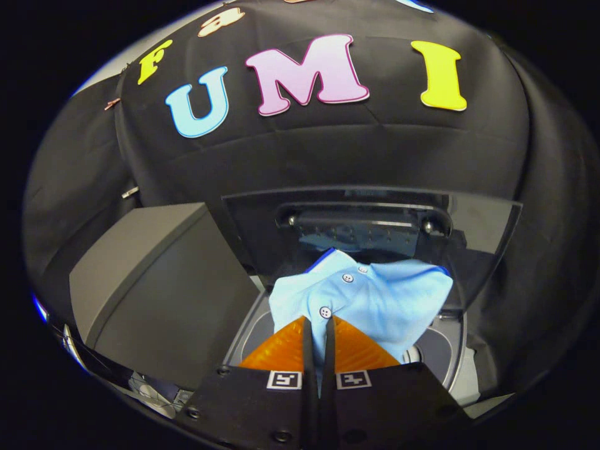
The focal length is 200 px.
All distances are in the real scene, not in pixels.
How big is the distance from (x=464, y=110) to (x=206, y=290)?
854 mm

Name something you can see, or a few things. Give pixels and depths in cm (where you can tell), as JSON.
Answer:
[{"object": "light blue shirt", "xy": [382, 299]}, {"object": "grey box-shaped panel", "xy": [154, 294], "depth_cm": 20.4}, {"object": "washing machine", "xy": [448, 350], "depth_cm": 18.4}]

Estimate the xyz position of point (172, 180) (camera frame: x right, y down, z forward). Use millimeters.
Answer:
(-648, -261, 863)

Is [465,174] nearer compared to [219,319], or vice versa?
[219,319]

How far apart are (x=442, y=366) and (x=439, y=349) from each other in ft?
0.122

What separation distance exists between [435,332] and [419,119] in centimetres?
63.6

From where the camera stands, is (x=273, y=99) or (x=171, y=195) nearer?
(x=273, y=99)

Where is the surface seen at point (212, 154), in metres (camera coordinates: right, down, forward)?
(-0.356, -0.327, 0.728)

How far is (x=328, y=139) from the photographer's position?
59.9cm

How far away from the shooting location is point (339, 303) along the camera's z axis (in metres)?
0.141

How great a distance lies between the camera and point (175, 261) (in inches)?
9.61

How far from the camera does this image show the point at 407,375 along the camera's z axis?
0.050 m

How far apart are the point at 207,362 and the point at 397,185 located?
759 millimetres

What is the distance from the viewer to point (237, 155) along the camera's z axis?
0.716m

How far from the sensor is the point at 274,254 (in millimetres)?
295

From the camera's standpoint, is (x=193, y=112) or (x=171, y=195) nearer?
(x=193, y=112)

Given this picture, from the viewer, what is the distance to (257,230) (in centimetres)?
27.6

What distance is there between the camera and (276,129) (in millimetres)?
618
